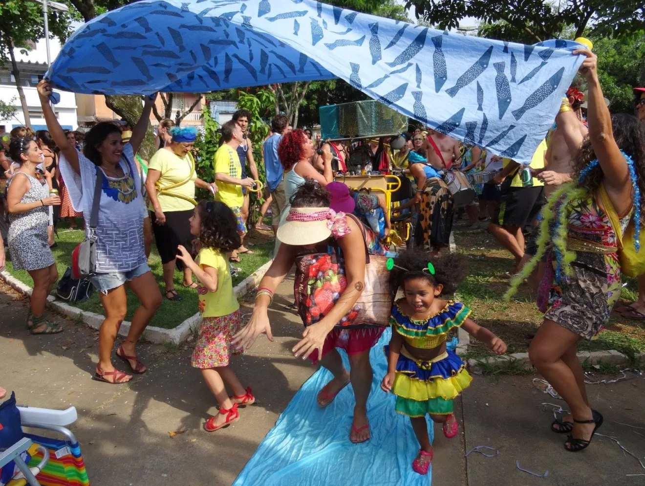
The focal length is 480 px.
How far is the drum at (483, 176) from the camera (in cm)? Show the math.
Edge pixels: (472, 174), (495, 175)
Actual size ~ 31.8 cm
Size in pixels = sqrt((495 - 472)**2 + (175 - 174)**2) = 23 px
Distance = focal length * actual size / size in pixels = 480 * 31.8 / 23 = 663.7 cm
